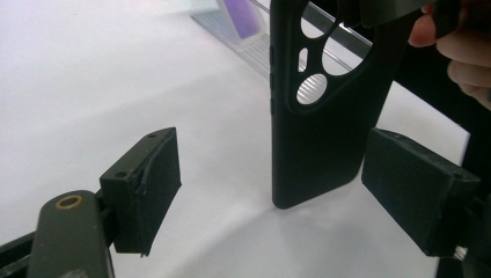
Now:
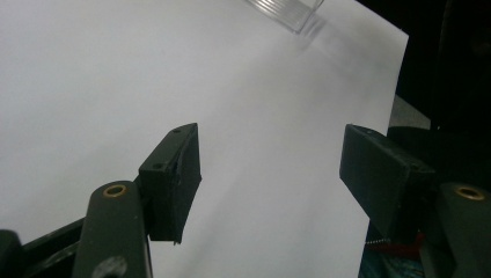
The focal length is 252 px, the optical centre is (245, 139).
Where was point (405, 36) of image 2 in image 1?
[463, 133]
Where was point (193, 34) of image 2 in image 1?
[201, 117]
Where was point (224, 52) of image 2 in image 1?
[230, 142]
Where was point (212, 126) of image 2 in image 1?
[185, 247]
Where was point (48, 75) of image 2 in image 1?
[12, 159]
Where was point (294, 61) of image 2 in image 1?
hidden
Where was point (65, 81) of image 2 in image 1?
[28, 168]
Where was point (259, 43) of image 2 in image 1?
hidden
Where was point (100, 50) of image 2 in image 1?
[86, 131]
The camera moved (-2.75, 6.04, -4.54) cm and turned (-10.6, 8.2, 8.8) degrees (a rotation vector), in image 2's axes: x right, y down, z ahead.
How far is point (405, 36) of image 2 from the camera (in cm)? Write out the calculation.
Match in image 1: (463, 133)
Lens distortion: small
Corrected for the turn = (463, 133) rotated by (10.6, -8.2, -8.8) degrees = (406, 60)
Shift in y = 60 - 36 = 24 px
Pixels from centre = 60 - 139 = -79 px
Depth = (focal length × move down - pixels from centre × move ahead) / shift = (252 × 6.04 - (-79) × (-4.54)) / 24 = (1522.08 - 358.66) / 24 = 1163.42 / 24 = 48.5 cm
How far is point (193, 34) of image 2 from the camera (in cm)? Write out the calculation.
Match in image 1: (201, 117)
Lens distortion: small
Corrected for the turn = (201, 117) rotated by (10.6, -8.2, -8.8) degrees = (154, 78)
Shift in y = 78 - 34 = 44 px
Pixels from centre = 78 - 139 = -61 px
Depth = (focal length × move down - pixels from centre × move ahead) / shift = (252 × 6.04 - (-61) × (-4.54)) / 44 = (1522.08 - 276.94) / 44 = 1245.14 / 44 = 28.3 cm
